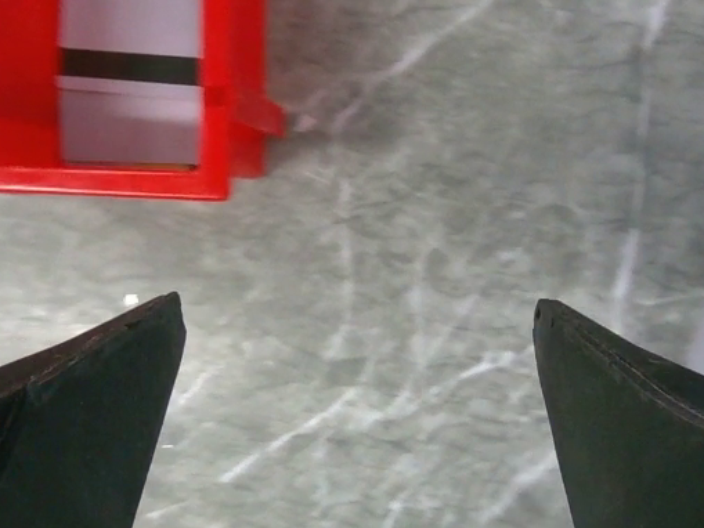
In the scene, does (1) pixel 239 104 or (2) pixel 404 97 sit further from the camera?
(2) pixel 404 97

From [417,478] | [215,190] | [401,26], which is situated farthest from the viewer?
[417,478]

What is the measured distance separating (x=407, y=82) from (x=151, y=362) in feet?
0.603

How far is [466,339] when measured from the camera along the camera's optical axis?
27.7 centimetres

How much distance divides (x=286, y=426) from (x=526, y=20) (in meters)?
0.218

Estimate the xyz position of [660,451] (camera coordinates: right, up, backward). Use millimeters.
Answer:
(42, -26, -82)

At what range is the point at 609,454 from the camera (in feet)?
0.327

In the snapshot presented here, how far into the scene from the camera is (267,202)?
283mm

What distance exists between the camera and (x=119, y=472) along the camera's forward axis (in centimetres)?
11.7

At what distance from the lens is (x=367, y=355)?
0.933 feet

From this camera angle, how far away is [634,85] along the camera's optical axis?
254 mm

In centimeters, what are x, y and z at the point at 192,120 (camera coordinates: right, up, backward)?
(-7.3, 6.6, -27.6)

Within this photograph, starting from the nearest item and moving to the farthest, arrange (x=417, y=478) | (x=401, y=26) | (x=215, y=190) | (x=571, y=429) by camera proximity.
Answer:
(x=571, y=429) < (x=215, y=190) < (x=401, y=26) < (x=417, y=478)

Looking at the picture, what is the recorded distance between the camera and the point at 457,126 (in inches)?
10.50

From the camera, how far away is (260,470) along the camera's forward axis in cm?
29.9

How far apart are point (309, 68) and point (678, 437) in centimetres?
23.5

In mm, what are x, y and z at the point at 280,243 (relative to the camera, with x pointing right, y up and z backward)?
(-34, 10, -284)

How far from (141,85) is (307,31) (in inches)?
3.17

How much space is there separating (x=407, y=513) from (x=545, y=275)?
0.430ft

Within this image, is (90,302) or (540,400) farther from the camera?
(90,302)

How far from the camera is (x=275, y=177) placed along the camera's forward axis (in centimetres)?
28.1

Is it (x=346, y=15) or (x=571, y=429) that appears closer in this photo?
(x=571, y=429)

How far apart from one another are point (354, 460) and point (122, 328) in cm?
19.4
